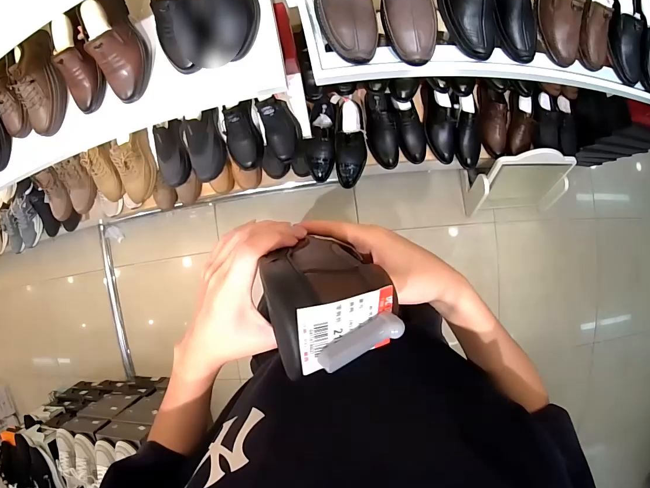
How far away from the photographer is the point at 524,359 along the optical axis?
34.1 centimetres

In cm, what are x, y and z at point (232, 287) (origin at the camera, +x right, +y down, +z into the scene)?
(-7.4, 3.5, 28.0)

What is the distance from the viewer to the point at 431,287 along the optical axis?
314mm

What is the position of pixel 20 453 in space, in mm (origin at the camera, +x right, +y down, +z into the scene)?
(-1209, 816, 867)

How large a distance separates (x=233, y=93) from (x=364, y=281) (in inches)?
34.13

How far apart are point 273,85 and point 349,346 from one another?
54.1cm

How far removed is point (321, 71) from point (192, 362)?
1.745ft

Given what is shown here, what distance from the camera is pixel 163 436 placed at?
1.045ft

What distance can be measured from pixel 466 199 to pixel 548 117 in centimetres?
52.1

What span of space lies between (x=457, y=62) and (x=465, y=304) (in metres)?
0.505

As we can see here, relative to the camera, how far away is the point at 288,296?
21.3cm

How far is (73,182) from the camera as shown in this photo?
38.31 inches

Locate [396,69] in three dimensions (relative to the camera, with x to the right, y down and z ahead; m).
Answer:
(0.144, -0.328, 0.612)

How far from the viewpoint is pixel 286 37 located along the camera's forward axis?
0.884 meters

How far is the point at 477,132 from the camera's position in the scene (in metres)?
1.092

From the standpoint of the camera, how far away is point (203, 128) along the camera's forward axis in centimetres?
93.0

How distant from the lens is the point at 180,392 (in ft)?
1.013

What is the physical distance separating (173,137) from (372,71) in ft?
2.020
